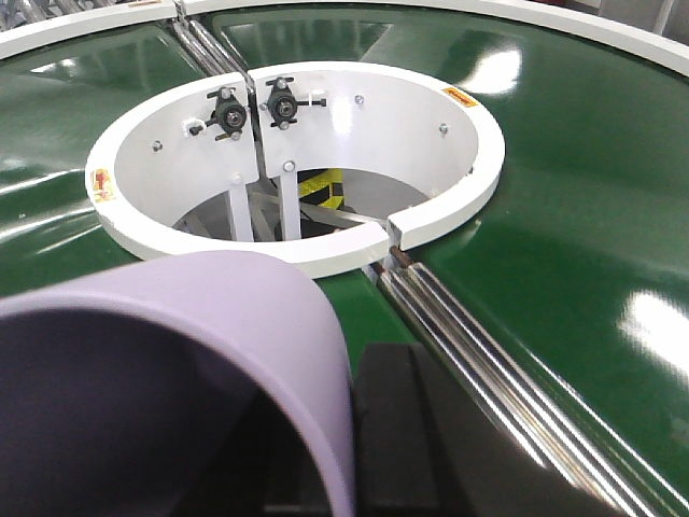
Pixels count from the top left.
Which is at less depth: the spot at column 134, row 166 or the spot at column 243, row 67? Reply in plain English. The spot at column 134, row 166.
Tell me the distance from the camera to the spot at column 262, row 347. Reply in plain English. 8.8 cm or so.
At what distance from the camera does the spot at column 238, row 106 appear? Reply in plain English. Roughly 101.5 cm.
